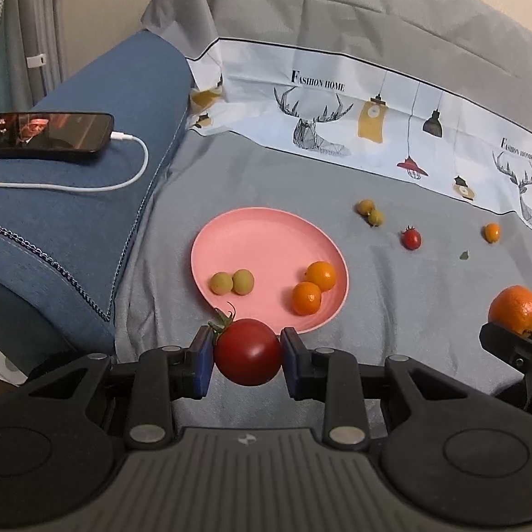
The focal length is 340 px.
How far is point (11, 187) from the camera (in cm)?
24.7
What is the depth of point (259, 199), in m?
0.537
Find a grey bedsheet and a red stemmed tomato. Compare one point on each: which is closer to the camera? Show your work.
Grey bedsheet: at (419, 293), depth ≈ 45.3 cm
Red stemmed tomato: at (248, 351), depth ≈ 13.0 cm
Compare the depths: 13.0 < 45.3
Closer to the camera: red stemmed tomato
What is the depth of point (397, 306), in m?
0.431
